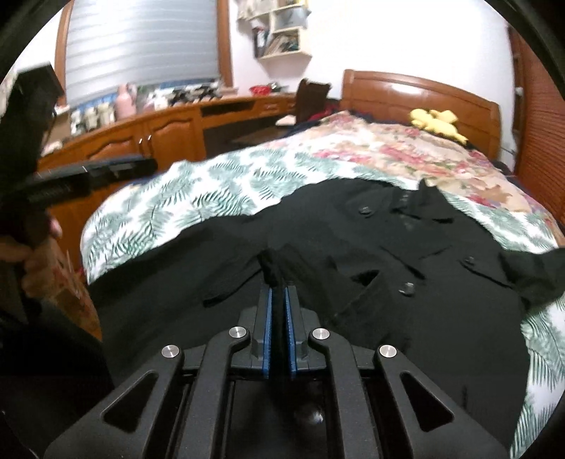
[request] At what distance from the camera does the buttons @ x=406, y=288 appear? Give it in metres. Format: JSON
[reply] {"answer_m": 0.220}
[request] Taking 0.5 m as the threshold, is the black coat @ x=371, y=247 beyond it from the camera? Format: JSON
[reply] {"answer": false}
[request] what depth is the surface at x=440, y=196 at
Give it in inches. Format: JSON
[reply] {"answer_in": 15.5}
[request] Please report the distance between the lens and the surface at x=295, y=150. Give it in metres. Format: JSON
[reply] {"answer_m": 0.784}
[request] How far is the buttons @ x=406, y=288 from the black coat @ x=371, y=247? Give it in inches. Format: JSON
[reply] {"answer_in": 3.5}
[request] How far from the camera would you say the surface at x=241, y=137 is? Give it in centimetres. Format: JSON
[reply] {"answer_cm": 153.2}
